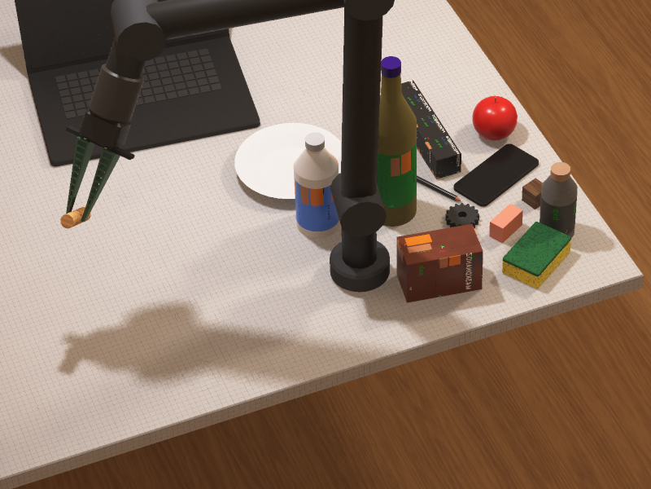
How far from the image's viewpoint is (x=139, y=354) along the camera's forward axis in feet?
10.846

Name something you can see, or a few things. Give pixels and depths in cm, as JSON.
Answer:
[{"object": "bottle", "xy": [396, 147], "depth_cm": 337.0}, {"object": "box", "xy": [432, 135], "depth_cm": 357.2}]

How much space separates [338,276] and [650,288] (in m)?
1.072

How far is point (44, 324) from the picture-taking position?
3.354 m

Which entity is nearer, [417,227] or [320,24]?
[417,227]

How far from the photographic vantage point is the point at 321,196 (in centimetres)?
340.9

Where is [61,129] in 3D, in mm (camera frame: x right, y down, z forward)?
(-434, -189, 3653)

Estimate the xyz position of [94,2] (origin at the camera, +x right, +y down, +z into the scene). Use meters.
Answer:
(-0.386, -0.405, 3.718)

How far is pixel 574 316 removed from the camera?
4214mm

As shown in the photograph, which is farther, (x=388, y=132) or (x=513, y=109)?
(x=513, y=109)

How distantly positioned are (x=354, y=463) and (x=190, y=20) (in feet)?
3.804

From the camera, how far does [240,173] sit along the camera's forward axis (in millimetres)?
3552

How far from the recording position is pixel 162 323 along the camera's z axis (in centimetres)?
335.0

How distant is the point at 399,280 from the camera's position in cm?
339.7

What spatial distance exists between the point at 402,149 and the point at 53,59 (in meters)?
0.709

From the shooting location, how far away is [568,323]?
420.0 centimetres

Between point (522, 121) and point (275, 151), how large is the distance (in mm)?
411

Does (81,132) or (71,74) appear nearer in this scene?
(81,132)
